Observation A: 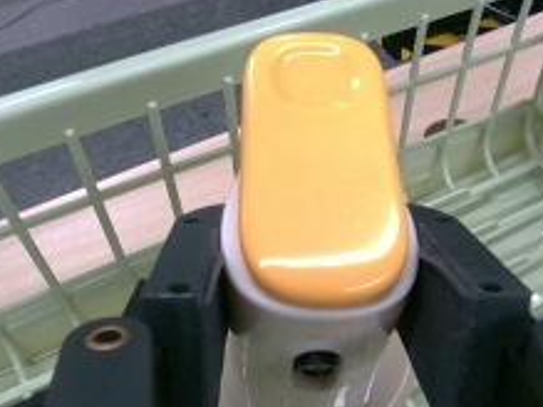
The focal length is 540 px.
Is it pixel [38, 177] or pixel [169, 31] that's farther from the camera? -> The more distant is pixel [169, 31].
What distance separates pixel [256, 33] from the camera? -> Around 19.8cm.
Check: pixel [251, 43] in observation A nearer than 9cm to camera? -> No
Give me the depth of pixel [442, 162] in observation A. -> Depth: 30.2cm.
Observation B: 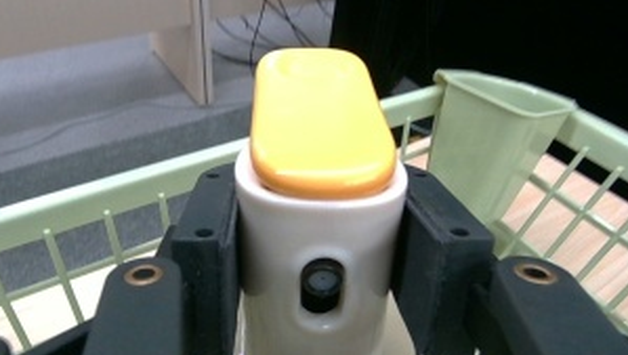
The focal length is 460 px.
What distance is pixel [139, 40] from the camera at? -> Roughly 214.0cm from the viewpoint.
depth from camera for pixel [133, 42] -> Maybe 212.1cm.
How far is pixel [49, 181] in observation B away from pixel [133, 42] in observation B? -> 100.9cm
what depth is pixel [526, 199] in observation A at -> The camera is 30.5cm from pixel [526, 199] in observation A.
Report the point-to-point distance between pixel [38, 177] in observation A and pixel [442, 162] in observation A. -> Around 107.5cm.
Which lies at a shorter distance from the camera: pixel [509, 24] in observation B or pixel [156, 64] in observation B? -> pixel [509, 24] in observation B
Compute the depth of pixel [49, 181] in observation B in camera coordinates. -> I'd estimate 136.3cm.
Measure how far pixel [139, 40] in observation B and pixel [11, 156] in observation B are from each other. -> Close to 93.9cm.
